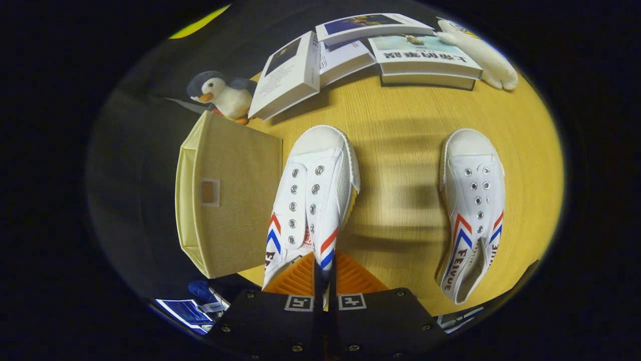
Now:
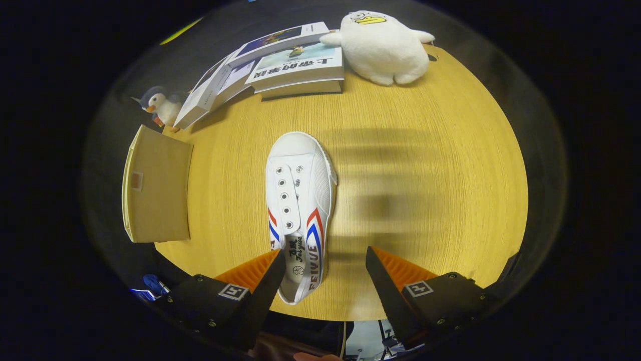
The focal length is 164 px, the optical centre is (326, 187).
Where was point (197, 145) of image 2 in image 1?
[286, 139]
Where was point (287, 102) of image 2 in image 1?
[421, 91]
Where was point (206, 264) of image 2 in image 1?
hidden
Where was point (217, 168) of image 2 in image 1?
hidden
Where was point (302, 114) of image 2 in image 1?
[447, 108]
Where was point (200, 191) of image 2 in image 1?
hidden
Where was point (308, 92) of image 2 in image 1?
[441, 84]
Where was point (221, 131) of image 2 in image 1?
[330, 119]
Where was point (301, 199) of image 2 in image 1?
[494, 207]
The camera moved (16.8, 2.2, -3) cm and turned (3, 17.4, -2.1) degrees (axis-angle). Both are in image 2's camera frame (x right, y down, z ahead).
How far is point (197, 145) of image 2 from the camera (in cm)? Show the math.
In image 1: (286, 139)
Lens distortion: too large to triangulate
Depth ≈ 31.3 cm
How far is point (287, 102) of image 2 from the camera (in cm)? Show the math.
In image 1: (421, 91)
Lens distortion: too large to triangulate
Depth ≈ 26.5 cm
